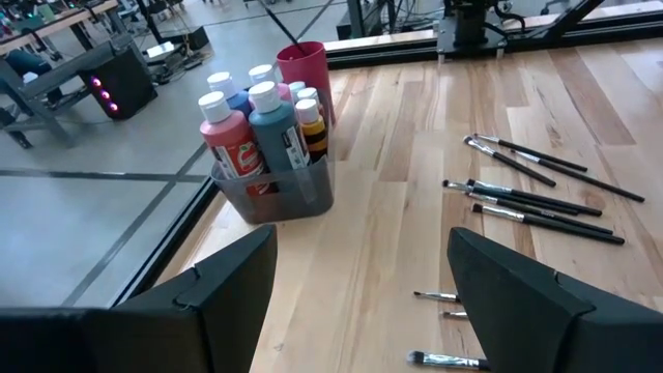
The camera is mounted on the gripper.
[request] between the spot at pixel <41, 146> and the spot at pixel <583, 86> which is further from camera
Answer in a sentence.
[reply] The spot at pixel <41, 146> is further.
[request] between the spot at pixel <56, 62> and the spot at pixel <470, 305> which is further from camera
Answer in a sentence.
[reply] The spot at pixel <56, 62> is further.
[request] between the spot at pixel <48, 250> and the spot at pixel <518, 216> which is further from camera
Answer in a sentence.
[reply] The spot at pixel <48, 250> is further.
